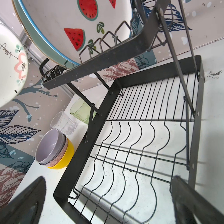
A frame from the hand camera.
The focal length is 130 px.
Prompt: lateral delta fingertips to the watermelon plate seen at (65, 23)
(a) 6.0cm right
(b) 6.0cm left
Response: (b) 6.0cm left

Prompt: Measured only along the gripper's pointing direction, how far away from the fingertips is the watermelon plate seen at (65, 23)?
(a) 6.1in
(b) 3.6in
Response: (a) 6.1in

